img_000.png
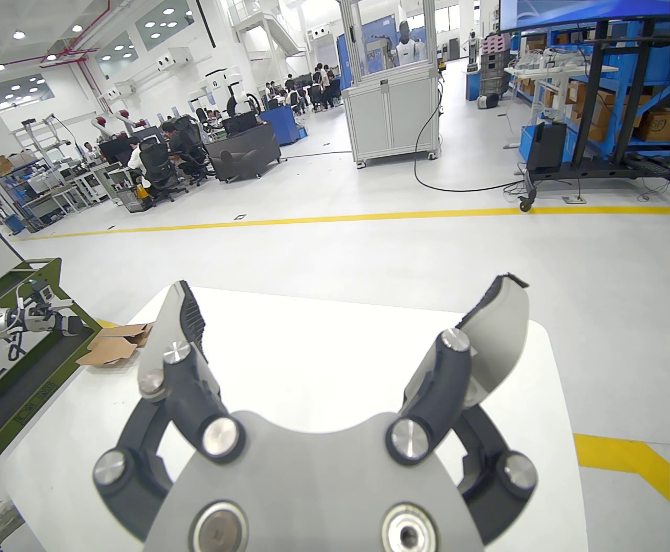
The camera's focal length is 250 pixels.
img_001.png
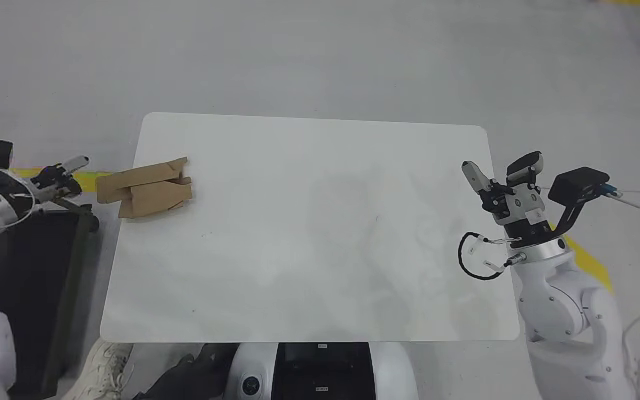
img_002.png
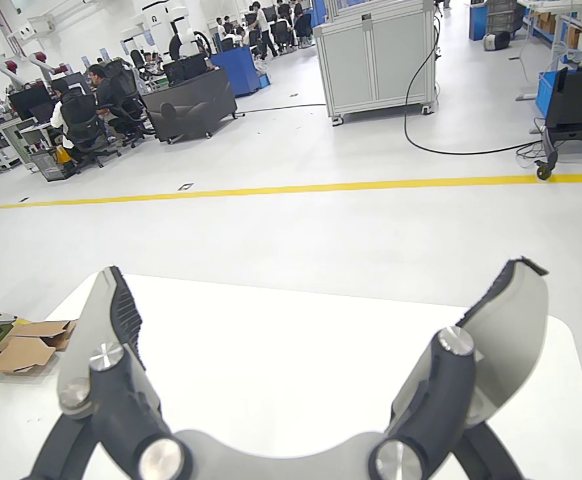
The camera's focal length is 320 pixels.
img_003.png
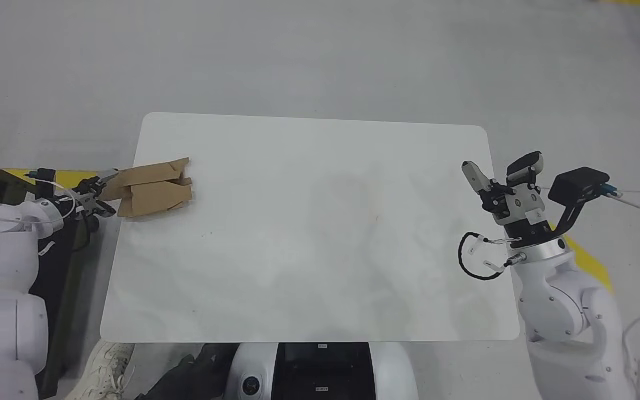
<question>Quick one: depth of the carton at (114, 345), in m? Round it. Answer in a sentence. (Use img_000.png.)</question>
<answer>Relative to the camera, the carton at (114, 345) sits at a depth of 0.6 m.</answer>
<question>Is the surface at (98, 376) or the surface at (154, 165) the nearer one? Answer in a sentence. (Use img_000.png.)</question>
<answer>Between the surface at (98, 376) and the surface at (154, 165), the one that comes first in depth is the surface at (98, 376).</answer>
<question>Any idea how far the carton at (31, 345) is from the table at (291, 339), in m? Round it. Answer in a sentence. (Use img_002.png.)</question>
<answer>From the carton at (31, 345) to the table at (291, 339) it is 0.5 m.</answer>
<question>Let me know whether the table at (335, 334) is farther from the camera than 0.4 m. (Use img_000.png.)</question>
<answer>Yes.</answer>
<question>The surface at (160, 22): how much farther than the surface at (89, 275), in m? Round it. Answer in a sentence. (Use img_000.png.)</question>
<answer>From the viewpoint, the surface at (160, 22) is farther than the surface at (89, 275) by approximately 2.5 m.</answer>
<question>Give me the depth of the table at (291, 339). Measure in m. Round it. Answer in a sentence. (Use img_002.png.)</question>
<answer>In camera coordinates, the table at (291, 339) has a depth of 0.5 m.</answer>
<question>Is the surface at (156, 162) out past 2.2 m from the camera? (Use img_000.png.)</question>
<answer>Yes.</answer>
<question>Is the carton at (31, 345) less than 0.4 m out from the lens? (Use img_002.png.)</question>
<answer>No.</answer>
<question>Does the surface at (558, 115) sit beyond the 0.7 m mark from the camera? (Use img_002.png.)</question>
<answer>Yes.</answer>
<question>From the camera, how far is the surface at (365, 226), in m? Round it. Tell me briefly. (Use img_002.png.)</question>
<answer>The depth at the surface at (365, 226) is 1.7 m.</answer>
